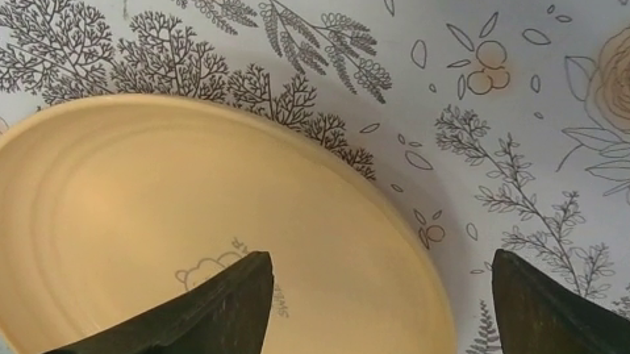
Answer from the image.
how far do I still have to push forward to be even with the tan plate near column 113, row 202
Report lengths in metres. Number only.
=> 0.048
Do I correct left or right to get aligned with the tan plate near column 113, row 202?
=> left
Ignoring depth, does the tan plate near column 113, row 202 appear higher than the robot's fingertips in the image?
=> yes
